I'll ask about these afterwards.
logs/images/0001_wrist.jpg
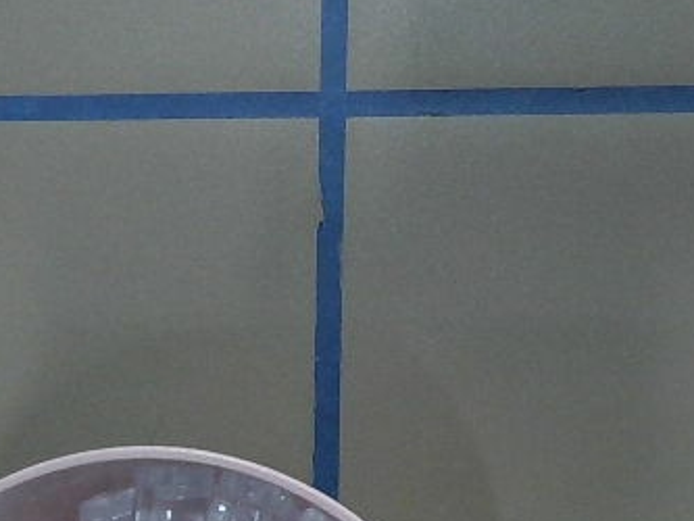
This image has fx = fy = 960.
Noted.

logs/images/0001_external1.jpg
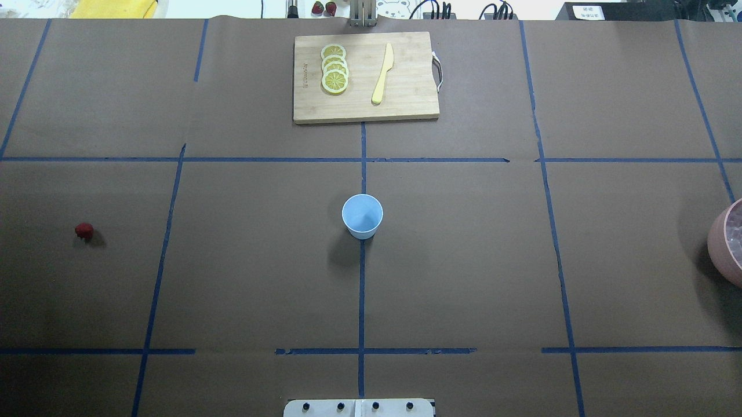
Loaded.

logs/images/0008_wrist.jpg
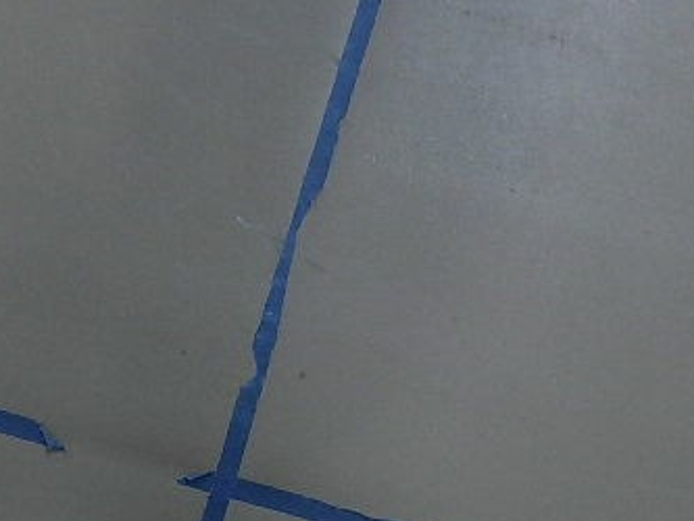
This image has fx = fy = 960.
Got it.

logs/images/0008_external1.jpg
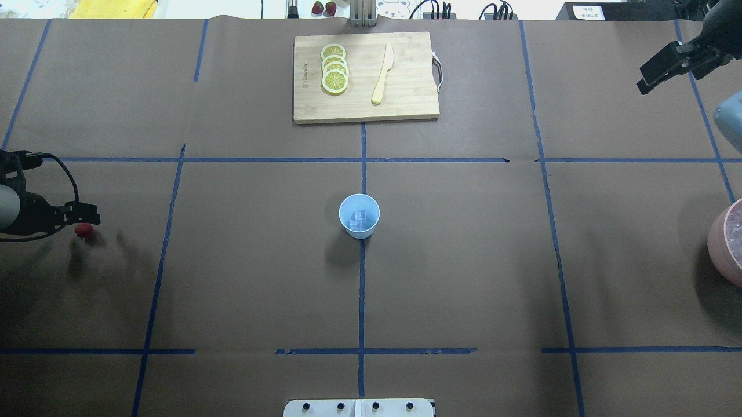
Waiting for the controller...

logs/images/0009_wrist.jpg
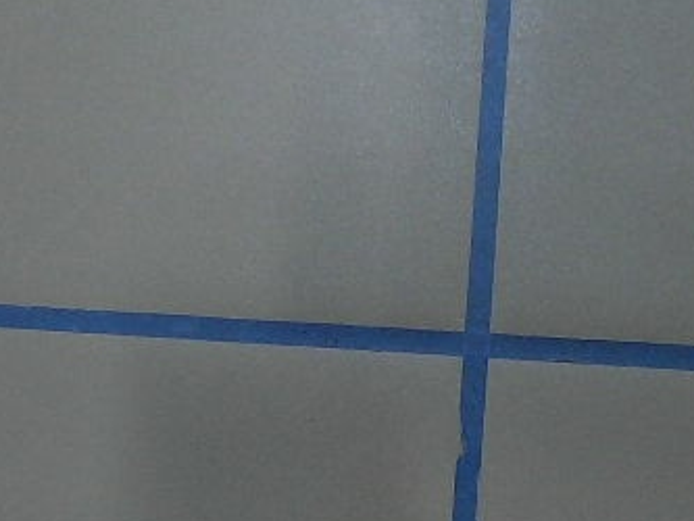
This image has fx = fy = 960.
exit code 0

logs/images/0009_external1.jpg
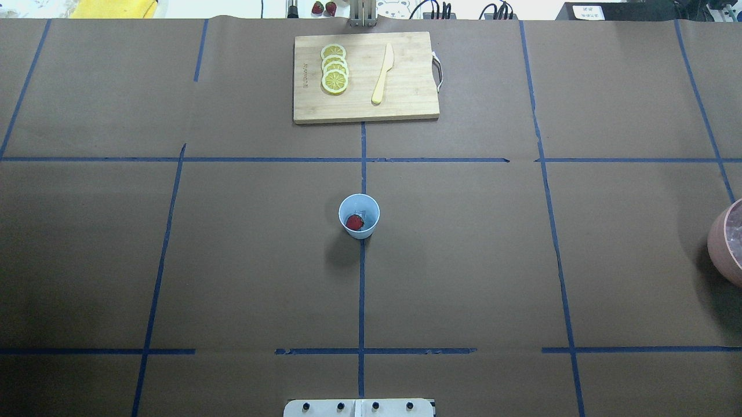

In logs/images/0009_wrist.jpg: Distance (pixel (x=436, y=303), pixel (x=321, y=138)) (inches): 3
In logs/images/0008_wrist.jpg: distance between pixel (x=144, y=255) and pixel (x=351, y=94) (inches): 5
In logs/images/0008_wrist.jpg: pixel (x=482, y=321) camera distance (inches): 17
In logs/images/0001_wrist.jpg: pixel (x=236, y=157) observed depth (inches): 15
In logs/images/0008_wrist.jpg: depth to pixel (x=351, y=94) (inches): 18
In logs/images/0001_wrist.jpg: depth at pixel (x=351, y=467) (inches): 14
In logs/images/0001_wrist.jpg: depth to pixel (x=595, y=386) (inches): 14
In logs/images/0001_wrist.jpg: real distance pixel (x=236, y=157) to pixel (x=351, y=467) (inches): 5
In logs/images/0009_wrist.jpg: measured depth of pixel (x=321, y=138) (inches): 16
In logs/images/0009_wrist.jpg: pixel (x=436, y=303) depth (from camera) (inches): 15
